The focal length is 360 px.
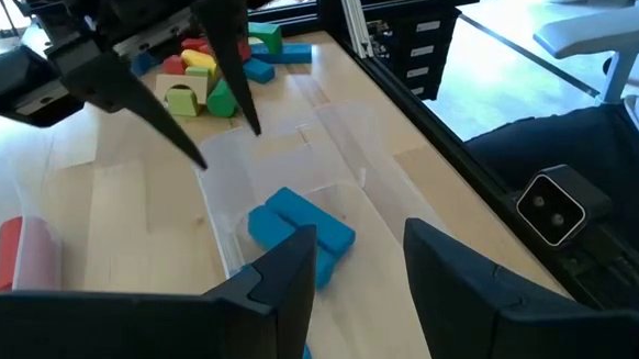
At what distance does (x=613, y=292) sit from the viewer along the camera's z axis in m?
0.24

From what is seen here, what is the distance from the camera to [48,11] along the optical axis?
1.371 ft

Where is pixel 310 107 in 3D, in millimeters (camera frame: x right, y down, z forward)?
(-11, -85, 416)

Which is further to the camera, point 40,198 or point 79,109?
point 40,198

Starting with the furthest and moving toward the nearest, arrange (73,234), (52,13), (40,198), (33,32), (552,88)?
(552,88)
(33,32)
(52,13)
(40,198)
(73,234)

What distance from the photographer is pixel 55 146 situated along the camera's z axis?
374 mm

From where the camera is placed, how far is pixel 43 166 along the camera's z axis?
0.35 m

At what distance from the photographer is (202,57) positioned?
0.44 meters

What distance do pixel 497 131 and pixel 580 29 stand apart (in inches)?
9.47

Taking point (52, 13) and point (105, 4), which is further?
point (52, 13)

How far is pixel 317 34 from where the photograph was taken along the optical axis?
1.795 feet

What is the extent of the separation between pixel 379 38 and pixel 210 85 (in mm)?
331

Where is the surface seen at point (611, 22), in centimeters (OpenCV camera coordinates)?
(51.8, -27.9, 62.8)

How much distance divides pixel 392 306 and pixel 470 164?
0.537 feet

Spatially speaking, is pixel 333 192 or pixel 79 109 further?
pixel 333 192

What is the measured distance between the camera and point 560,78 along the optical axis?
1.80 metres

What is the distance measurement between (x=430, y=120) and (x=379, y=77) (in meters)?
0.10

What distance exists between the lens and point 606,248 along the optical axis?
9.37 inches

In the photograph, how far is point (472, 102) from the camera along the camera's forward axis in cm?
166.7

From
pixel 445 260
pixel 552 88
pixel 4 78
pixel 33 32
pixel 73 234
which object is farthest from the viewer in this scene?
pixel 552 88

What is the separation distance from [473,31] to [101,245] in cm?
242.3

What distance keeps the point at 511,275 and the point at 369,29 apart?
586 millimetres

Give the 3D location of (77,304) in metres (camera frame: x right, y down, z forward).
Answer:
(-0.024, 0.012, 0.035)
